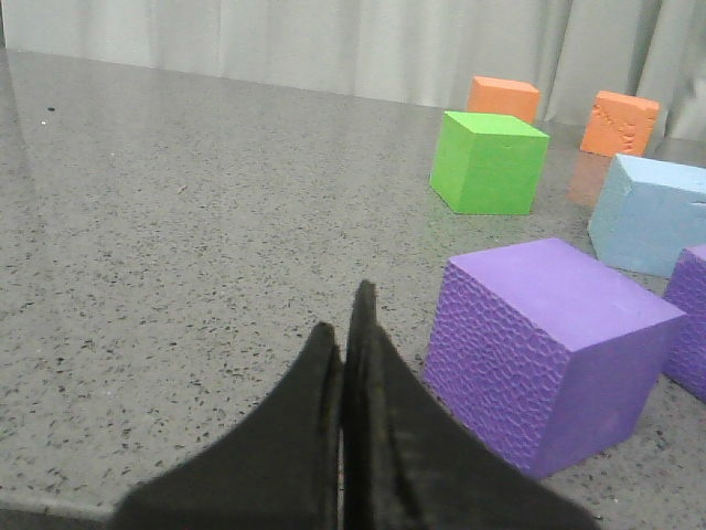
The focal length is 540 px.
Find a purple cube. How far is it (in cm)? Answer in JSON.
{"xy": [546, 348], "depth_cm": 16.8}
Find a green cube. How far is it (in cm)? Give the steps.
Position in the image: (488, 162)
Opposite edges: (434, 154), (539, 175)
Size in the image = √((539 - 434)² + (175 - 154)²) = 107 px
True size ≈ 8.2 cm
Distance from the camera = focal length · true size / size in the image = 540 · 8.2 / 107 = 41.4 cm
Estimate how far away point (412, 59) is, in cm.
71.6
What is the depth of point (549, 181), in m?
0.496
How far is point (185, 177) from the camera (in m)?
0.402
